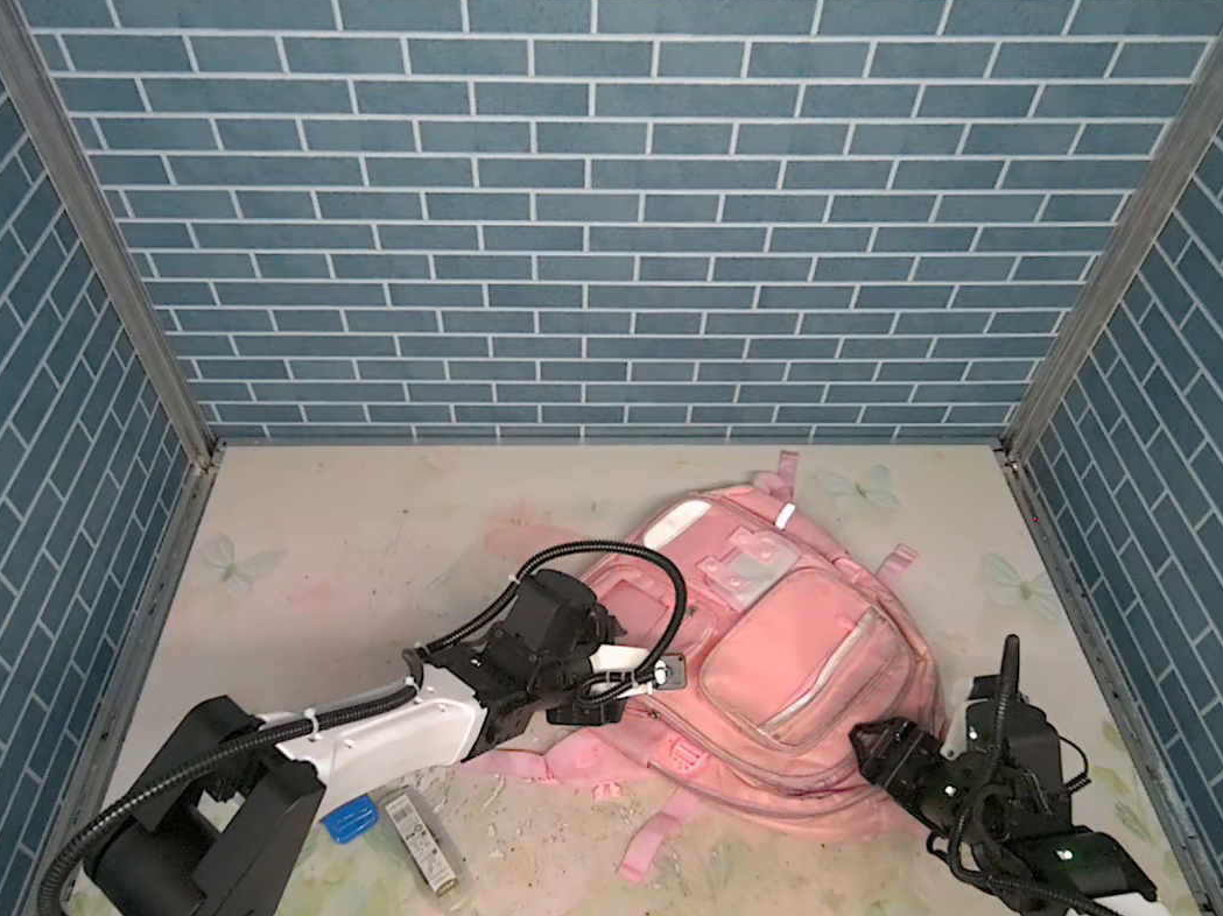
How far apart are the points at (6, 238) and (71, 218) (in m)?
0.13
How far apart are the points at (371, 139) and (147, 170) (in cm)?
25.6
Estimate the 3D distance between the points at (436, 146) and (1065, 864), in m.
0.88
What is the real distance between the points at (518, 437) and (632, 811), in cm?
59.4
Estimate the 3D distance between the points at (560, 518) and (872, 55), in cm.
63.6
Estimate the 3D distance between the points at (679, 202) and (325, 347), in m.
0.50
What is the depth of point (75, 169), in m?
0.93
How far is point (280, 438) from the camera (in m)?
1.28
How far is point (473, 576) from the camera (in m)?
1.10
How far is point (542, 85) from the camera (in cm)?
88.5
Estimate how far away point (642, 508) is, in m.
1.17
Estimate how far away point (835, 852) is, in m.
0.87
